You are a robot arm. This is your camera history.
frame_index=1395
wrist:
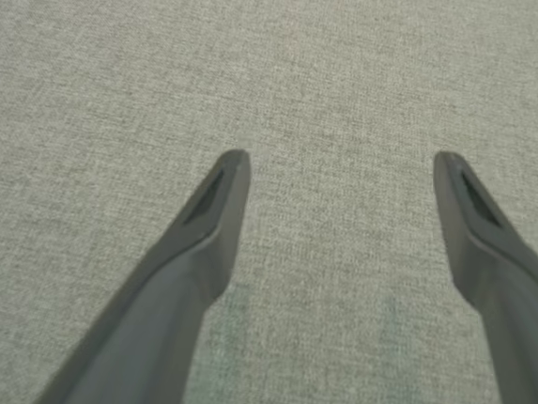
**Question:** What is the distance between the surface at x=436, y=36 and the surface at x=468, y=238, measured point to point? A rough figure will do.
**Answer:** Approx. 17 cm.

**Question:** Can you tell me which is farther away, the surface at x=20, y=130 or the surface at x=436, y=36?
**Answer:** The surface at x=436, y=36.

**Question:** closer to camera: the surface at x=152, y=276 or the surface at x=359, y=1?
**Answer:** The surface at x=152, y=276.

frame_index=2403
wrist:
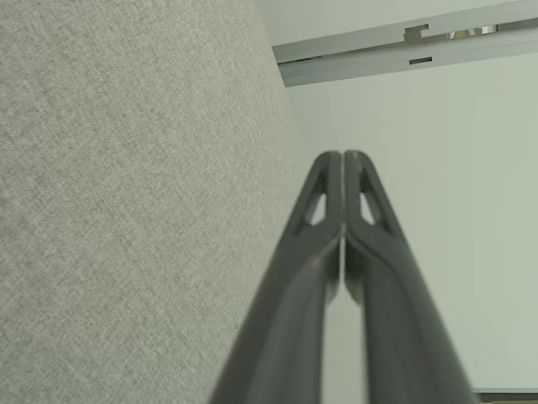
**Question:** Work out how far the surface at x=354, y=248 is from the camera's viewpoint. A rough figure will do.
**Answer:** Approx. 8 cm.

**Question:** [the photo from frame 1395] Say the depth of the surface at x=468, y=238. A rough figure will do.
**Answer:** Approx. 8 cm.

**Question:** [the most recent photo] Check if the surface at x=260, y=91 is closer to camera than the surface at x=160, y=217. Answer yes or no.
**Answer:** No.

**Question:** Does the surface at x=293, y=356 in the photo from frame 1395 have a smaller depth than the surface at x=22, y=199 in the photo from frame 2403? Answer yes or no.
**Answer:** Yes.

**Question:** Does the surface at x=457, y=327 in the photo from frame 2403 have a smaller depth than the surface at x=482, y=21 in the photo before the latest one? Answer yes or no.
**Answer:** No.

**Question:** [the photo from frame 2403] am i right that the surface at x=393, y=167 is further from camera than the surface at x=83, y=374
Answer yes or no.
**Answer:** Yes.

